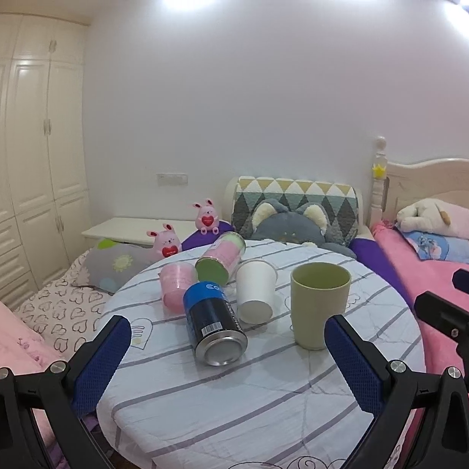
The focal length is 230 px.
### Suppose a pointer is wrongly resting on the pink cup @ column 177, row 276 instead of the white paper cup @ column 255, row 276. To fix it, should it slide left or right in the picture?
[1] right
[2] left
[1] right

### Camera's view: is leftward or rightward the way to push the white paper cup @ column 255, row 276 so it ends up touching the pink cup @ column 177, row 276?
[1] rightward
[2] leftward
[2] leftward

